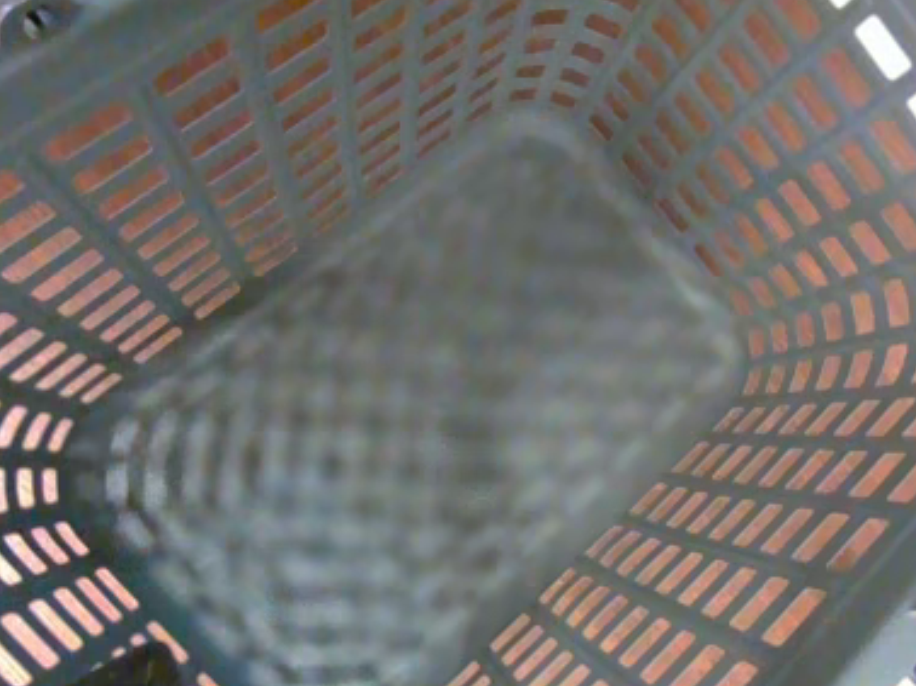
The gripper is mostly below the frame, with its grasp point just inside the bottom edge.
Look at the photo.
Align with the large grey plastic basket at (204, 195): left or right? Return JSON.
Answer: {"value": "left"}
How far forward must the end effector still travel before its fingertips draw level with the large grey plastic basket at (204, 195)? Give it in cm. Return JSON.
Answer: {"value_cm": 24.1}
